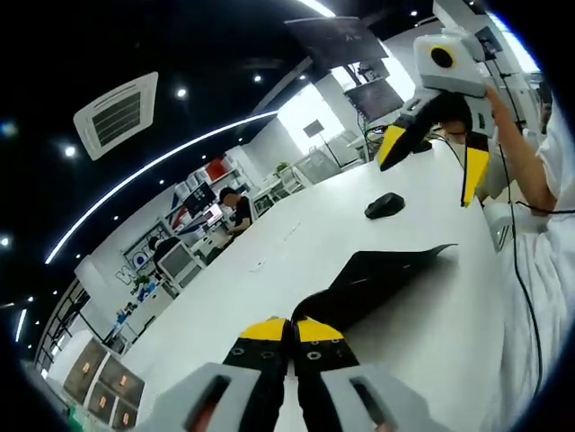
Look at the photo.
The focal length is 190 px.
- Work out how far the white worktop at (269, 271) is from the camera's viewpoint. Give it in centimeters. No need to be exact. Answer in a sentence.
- The camera is separated from the white worktop at (269, 271) by 50 cm.
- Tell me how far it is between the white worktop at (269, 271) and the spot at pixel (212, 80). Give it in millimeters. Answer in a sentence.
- From the white worktop at (269, 271) to the spot at pixel (212, 80) it is 3306 mm.
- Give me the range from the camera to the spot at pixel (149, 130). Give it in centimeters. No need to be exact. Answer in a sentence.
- The camera sees the spot at pixel (149, 130) at a depth of 218 cm.
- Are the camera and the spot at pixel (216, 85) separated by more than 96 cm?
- yes
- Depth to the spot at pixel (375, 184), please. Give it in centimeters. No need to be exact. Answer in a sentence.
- The estimated depth of the spot at pixel (375, 184) from the camera is 57 cm.
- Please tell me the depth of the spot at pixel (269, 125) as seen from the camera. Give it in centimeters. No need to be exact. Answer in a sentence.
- In this image, the depth of the spot at pixel (269, 125) is roughly 537 cm.
